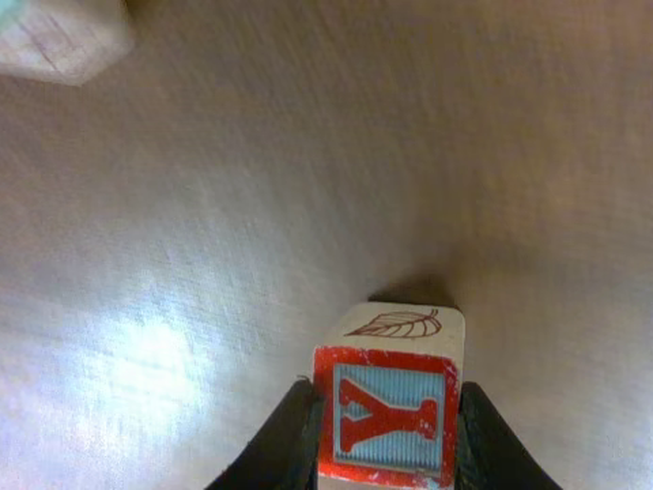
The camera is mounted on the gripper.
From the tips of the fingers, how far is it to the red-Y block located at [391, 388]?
Around 1.6 centimeters.

